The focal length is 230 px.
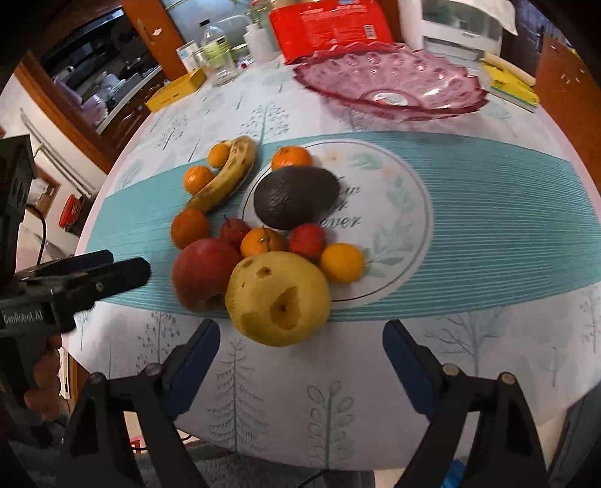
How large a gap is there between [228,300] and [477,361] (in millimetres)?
207

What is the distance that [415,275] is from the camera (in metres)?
0.182

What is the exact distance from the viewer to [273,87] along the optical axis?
361mm

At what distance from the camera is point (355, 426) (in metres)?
0.145

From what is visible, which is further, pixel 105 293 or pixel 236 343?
pixel 236 343

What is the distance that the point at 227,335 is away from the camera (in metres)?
0.198

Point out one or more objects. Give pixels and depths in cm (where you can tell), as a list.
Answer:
- yellow pear (277,297): 13.9 cm
- red package (331,28)
- round printed mat (399,210): 20.8 cm
- white appliance (462,23)
- empty pink glass bowl (391,80)

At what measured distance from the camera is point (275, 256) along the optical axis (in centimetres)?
14.5

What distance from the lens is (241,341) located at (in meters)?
0.193

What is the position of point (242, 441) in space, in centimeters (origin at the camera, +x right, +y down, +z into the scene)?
(-5.4, 16.7, 15.5)

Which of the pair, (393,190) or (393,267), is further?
(393,190)

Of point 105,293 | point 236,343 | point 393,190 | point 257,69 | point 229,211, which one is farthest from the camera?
point 257,69

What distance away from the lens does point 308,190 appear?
0.603ft

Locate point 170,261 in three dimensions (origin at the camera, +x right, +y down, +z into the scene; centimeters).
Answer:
(-15.9, 0.4, 24.6)

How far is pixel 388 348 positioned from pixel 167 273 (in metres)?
0.247

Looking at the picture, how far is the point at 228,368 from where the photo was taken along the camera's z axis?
0.185 m

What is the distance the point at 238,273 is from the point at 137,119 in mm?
1737

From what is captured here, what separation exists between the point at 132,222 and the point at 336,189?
326 millimetres
